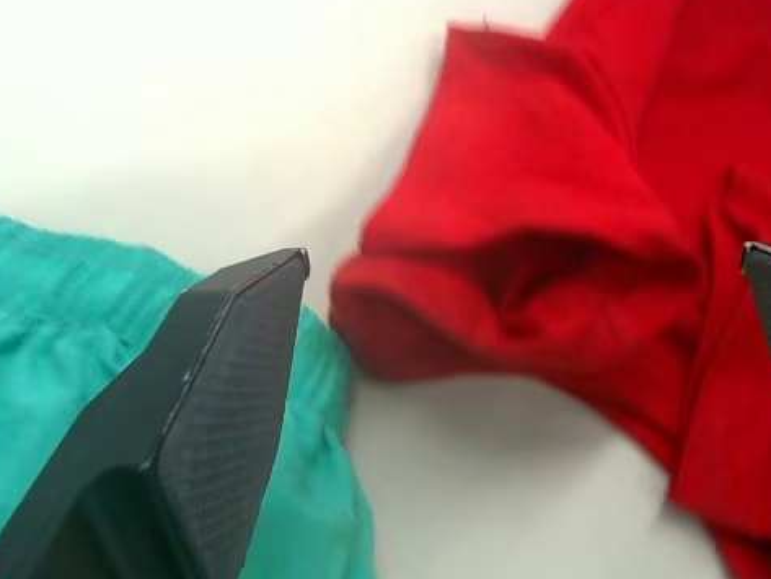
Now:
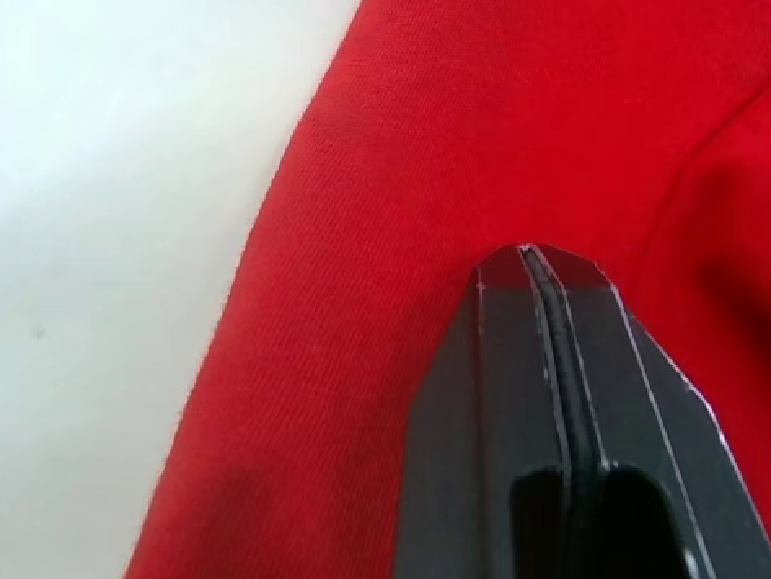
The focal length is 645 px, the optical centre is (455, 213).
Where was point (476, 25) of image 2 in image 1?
[603, 56]
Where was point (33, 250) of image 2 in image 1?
[353, 95]
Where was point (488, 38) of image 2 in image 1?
[606, 63]
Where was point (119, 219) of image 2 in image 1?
[401, 94]
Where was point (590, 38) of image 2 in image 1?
[653, 79]
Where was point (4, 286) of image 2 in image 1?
[338, 108]
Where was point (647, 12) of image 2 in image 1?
[684, 76]
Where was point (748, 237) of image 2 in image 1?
[701, 186]
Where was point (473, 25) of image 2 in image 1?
[601, 55]
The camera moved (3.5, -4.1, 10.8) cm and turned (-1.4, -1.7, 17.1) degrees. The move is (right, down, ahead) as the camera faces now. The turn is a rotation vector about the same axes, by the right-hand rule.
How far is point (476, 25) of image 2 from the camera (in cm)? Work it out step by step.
Same point in image 1: (603, 56)
Lens distortion: small
With the camera's turn undone = (603, 56) rotated by (1.4, 1.7, -17.1) degrees = (568, -2)
Parallax in x = 568 − 476 = 92 px
Pixels from centre = 568 − 455 = 113 px
Depth = (focal length × move right − pixels from centre × move ahead) ÷ parallax = (645 × 3.5 − 113 × 10.8) ÷ 92 = (2257.5 − 1220.4) ÷ 92 = 1037.1 ÷ 92 = 11.3 cm
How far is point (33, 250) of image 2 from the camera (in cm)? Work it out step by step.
Same point in image 1: (353, 95)
Lens distortion: small
With the camera's turn undone = (353, 95) rotated by (1.4, 1.7, -17.1) degrees = (339, 112)
Parallax in x = 339 − 33 = 306 px
Pixels from centre = 339 − 455 = -116 px
Depth = (focal length × move right − pixels from centre × move ahead) ÷ parallax = (645 × 3.5 − (-116) × 10.8) ÷ 306 = (2257.5 − (-1252.8)) ÷ 306 = 3510.3 ÷ 306 = 11.5 cm
